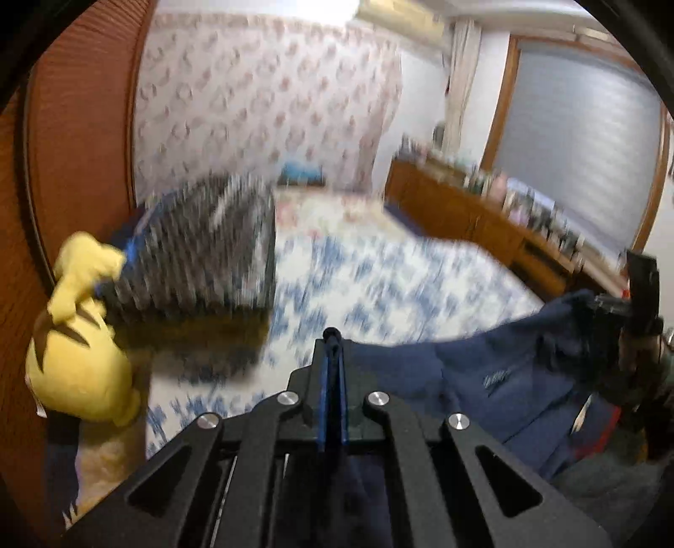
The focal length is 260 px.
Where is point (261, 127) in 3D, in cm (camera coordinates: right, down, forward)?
(-57.7, -120.4, 173.0)

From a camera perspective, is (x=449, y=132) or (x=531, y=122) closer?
(x=531, y=122)

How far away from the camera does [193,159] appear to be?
1.662 metres

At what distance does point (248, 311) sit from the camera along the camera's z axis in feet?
0.658

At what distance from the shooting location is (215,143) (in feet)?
5.448

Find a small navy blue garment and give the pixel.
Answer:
(485,380)

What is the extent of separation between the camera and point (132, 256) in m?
0.226

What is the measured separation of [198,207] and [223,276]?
0.169 meters

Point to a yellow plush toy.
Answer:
(80, 337)

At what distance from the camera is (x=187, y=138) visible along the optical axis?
5.062 ft

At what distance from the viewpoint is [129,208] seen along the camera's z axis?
0.887 metres

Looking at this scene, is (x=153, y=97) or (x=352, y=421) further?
(x=153, y=97)

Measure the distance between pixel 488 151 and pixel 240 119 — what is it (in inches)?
79.73

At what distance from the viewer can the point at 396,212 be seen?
155.2 cm

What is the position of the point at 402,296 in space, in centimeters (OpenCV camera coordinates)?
(9.8, 2.3, 36.9)

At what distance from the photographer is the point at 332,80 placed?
165.0cm

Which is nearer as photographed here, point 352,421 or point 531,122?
point 352,421

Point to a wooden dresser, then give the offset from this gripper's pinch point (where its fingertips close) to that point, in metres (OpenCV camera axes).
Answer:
(485, 211), offset (0.969, -0.479, 1.305)

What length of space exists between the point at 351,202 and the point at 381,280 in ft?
4.005

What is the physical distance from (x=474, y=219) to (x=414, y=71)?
1.568 metres
